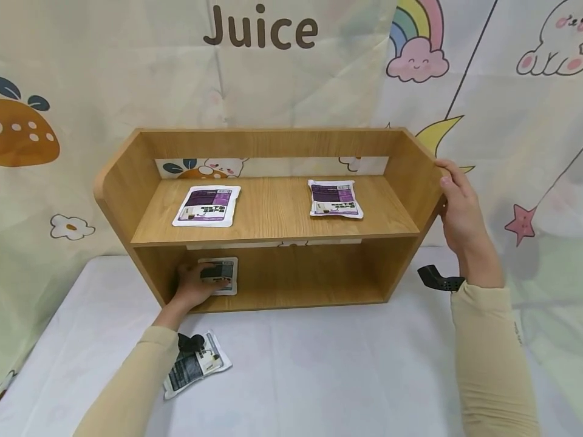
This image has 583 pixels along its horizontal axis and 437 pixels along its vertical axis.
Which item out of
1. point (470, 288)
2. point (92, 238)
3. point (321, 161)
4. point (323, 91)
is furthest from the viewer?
point (92, 238)

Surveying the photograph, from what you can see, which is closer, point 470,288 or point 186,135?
point 470,288

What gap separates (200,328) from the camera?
588 millimetres

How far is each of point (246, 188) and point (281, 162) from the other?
9.7cm

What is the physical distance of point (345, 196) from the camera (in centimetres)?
54.4

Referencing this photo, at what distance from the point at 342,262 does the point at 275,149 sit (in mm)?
369

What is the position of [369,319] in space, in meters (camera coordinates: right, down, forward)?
(0.172, 0.247, 0.626)

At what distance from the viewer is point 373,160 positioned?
61.6cm

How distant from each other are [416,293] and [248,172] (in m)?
0.502

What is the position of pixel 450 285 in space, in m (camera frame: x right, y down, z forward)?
(0.226, 0.106, 0.404)

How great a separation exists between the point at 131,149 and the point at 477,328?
0.584 metres

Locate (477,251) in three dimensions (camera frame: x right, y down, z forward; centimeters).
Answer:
(25.2, 5.0, 38.5)

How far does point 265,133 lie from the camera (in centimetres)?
52.0

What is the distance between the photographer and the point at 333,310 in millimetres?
646

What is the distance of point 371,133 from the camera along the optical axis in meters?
0.541

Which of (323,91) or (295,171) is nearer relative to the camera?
(323,91)

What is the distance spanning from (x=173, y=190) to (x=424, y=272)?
1.557 ft

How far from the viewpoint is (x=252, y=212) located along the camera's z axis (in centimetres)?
51.0

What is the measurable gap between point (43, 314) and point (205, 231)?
45.2 cm

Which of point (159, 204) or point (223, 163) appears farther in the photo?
point (223, 163)

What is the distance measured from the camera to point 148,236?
45.5cm

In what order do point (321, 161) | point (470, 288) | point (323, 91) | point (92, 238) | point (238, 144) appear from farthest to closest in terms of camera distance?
point (92, 238) → point (321, 161) → point (238, 144) → point (323, 91) → point (470, 288)

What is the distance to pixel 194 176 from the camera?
0.592m
